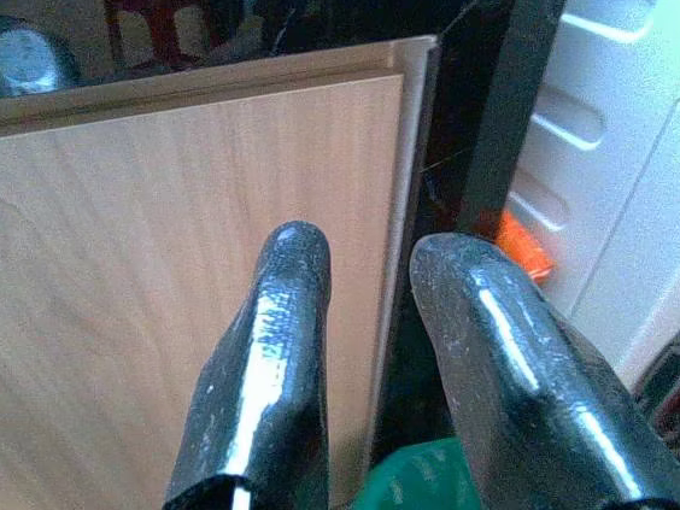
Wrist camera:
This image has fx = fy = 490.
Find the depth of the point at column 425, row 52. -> 0.309m
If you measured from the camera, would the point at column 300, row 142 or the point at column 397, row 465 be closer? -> the point at column 300, row 142
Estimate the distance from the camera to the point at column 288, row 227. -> 0.096m
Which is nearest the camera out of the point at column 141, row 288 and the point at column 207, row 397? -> the point at column 207, row 397
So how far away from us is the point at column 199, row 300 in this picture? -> 0.401m
